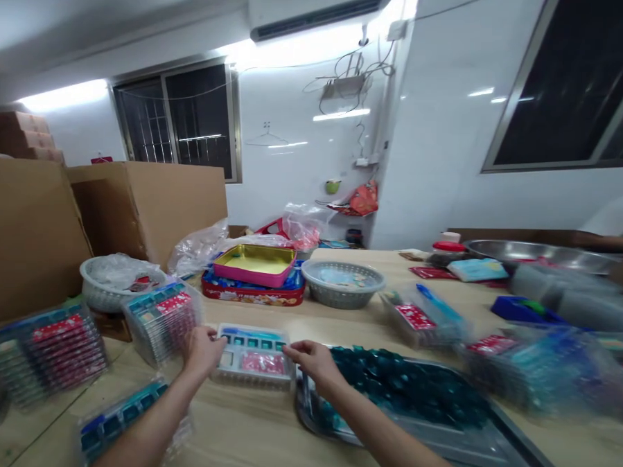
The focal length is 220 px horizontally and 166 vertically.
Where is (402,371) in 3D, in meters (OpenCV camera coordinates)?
(0.155, 0.347, 0.516)

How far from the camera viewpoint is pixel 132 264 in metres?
0.446

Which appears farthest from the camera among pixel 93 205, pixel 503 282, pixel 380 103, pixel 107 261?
pixel 380 103

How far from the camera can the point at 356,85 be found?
5.798ft

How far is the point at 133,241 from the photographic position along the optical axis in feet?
1.842

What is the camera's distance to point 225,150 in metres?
2.072

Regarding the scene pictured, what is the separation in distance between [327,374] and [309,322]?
0.986ft

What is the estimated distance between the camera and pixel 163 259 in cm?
65.3

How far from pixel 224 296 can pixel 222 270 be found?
4.51 inches

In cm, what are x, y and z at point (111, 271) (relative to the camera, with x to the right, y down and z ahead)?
(-45.5, 12.6, 38.5)

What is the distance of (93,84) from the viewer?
1384 millimetres

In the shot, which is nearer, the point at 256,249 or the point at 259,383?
the point at 259,383

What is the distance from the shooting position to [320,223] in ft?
3.642

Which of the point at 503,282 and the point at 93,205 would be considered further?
the point at 503,282

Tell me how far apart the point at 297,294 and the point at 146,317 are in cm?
46.3

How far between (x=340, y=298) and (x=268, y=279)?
213mm

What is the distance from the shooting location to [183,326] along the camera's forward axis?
0.425m

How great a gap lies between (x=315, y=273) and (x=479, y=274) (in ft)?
2.108

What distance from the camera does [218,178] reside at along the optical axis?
1028mm

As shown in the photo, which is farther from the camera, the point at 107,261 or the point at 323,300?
the point at 323,300

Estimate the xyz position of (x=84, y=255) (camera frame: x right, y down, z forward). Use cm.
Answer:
(-64.8, 8.9, 44.8)

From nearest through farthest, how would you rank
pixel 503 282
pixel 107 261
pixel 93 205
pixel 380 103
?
1. pixel 107 261
2. pixel 93 205
3. pixel 503 282
4. pixel 380 103

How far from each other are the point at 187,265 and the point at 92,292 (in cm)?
34.6
